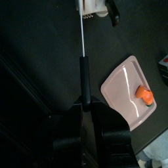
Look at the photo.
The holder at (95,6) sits 8.6 inches from the camera.
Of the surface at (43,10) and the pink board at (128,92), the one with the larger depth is the pink board at (128,92).
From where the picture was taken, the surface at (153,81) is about 14.7 inches away.
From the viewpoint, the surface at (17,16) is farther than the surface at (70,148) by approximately 8.5 inches.
